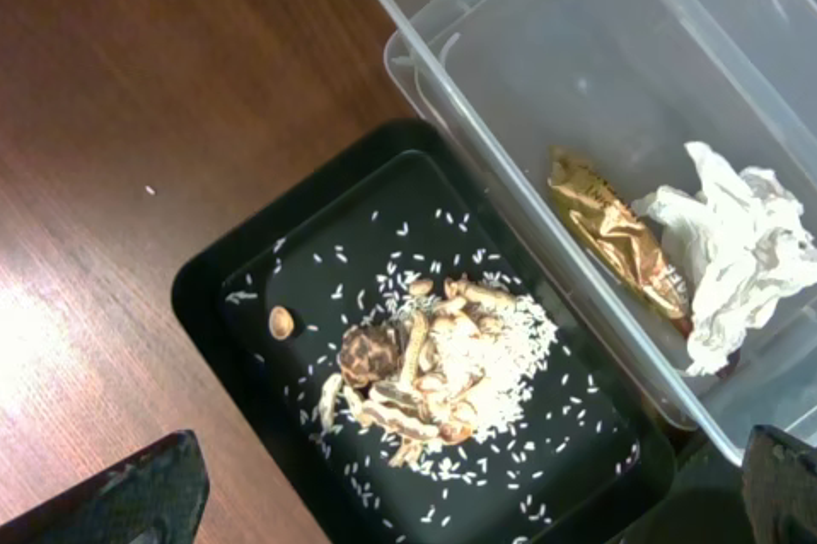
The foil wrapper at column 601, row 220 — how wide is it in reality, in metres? 0.033 metres
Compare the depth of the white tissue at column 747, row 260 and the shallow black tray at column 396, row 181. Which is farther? The shallow black tray
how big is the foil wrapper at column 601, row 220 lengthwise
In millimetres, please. 123 millimetres
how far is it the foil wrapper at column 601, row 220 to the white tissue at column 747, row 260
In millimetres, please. 85 millimetres
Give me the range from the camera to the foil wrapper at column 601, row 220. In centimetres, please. 33.3 centimetres
